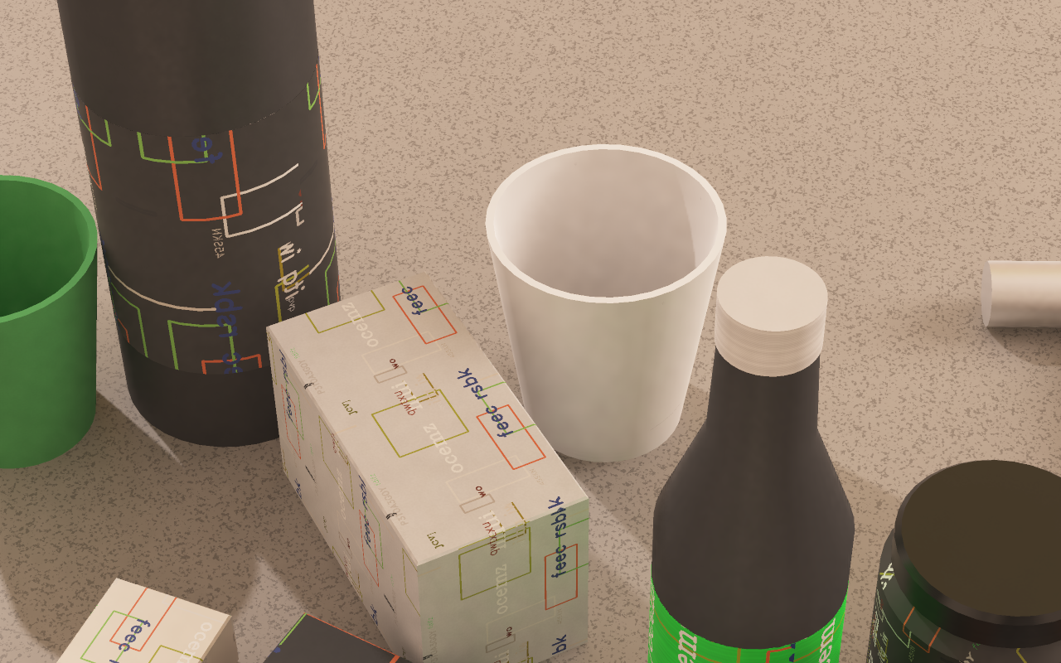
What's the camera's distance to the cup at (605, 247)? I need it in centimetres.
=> 92.7
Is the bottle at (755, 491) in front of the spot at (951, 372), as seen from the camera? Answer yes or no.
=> yes
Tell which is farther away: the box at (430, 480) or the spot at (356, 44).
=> spot at (356, 44)
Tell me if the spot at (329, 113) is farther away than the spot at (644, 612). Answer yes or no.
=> yes
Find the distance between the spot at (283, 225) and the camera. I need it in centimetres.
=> 86.0
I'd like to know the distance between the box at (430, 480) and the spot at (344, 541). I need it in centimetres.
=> 7.0
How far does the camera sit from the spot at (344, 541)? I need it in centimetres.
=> 86.0
